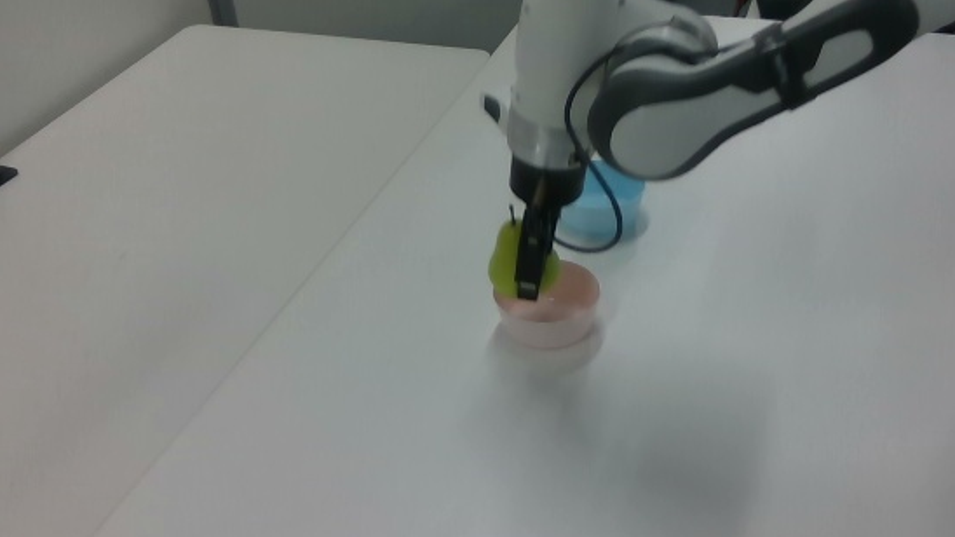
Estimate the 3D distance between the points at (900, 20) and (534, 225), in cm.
38.8
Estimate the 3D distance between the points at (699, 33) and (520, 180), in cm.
21.8
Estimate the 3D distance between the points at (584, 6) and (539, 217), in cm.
22.8
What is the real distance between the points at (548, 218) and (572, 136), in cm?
10.4
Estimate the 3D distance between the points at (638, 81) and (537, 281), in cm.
27.4
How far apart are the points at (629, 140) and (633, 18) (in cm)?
12.3
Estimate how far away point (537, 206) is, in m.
1.026
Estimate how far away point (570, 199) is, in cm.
102.8
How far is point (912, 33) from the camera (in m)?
0.791
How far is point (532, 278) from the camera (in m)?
1.056
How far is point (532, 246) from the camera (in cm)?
102.3
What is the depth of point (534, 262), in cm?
103.5
